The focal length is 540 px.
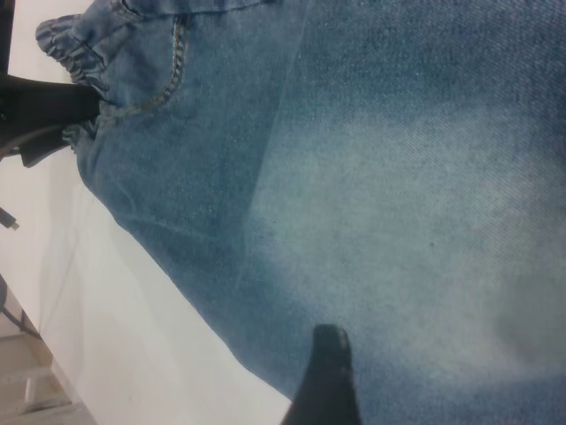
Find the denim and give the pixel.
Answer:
[399,204]

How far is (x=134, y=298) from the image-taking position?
443 mm

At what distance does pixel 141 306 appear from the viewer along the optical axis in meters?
0.436

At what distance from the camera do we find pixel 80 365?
52.7 cm

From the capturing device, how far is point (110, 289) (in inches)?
18.75

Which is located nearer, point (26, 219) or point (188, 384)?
point (188, 384)

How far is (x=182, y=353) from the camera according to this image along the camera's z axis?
1.282 feet

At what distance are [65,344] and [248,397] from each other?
296mm

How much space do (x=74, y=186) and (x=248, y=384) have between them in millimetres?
292

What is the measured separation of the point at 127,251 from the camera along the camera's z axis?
451 millimetres

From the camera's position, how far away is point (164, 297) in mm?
411

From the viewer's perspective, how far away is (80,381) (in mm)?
531

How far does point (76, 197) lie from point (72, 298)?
0.330 ft

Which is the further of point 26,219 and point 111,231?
point 26,219

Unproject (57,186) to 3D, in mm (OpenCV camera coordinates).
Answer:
(-228, -32, 559)

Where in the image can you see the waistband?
[80,52]

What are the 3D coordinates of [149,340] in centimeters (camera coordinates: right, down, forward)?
(-10.2, 9.7, 42.7)

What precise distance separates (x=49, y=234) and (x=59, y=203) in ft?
0.140
